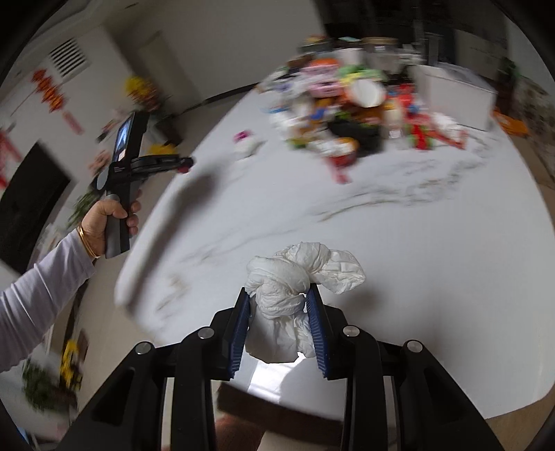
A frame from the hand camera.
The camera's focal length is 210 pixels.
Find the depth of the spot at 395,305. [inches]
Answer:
Roughly 7.3 inches.
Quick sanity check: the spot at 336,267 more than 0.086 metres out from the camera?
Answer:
Yep
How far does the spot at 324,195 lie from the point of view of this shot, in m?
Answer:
That's 0.282 metres.
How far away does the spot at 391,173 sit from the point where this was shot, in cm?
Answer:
It's roughly 26.6 centimetres from the lens.
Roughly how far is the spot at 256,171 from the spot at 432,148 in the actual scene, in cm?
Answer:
Straight line: 31.3 centimetres.
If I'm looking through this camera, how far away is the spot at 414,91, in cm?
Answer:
Its depth is about 36.3 centimetres.
